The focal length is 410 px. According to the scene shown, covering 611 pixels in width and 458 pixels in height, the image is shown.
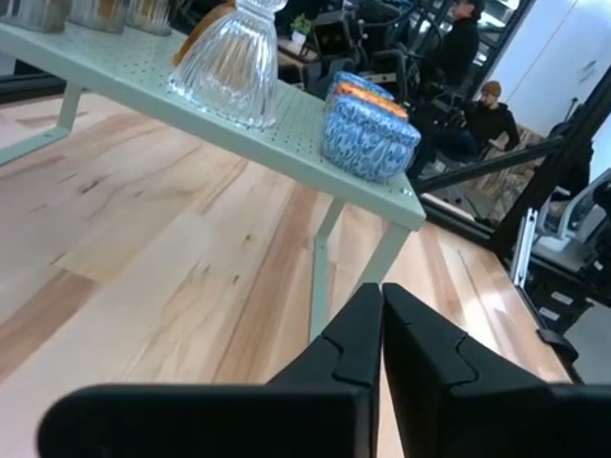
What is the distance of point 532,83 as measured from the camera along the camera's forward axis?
393.1cm

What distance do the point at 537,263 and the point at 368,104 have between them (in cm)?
70.1

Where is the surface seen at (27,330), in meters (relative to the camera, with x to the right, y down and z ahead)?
(-0.154, 0.056, 0.242)

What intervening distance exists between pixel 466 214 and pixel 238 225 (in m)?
0.509

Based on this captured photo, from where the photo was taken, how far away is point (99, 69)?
0.756 ft

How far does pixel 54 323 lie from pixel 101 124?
0.340m

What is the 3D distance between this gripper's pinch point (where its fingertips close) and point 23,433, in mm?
189

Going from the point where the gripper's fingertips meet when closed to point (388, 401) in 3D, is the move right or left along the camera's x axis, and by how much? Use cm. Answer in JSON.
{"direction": "right", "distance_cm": 4.2}

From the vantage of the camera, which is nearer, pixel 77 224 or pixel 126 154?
pixel 77 224

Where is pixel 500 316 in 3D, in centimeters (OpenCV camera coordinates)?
(26.0, 11.6, 52.2)

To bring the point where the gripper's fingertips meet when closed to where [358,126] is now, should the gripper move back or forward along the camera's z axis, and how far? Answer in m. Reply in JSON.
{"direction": "forward", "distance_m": 0.141}

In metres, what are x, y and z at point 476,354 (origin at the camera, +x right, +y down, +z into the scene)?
(0.028, 0.020, 0.064)

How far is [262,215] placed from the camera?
1.599 ft

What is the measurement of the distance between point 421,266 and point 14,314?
0.447 metres

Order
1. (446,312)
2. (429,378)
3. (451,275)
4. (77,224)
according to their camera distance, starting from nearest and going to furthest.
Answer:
(429,378), (77,224), (446,312), (451,275)

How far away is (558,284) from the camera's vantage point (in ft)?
2.641

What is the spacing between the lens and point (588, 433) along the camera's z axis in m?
0.033

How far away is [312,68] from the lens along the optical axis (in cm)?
52.8

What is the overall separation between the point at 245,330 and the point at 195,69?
0.179 m

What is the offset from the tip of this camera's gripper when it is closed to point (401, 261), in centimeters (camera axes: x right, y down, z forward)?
(10.7, 2.3, 42.9)

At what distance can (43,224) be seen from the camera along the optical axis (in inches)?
12.69

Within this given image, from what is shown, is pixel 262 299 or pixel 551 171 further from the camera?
pixel 551 171

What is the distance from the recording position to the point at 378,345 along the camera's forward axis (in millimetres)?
71

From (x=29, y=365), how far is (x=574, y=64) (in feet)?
15.914

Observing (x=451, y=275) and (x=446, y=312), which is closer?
(x=446, y=312)

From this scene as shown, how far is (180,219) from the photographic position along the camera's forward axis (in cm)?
40.6

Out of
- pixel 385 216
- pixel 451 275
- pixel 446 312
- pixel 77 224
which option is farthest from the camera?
pixel 451 275
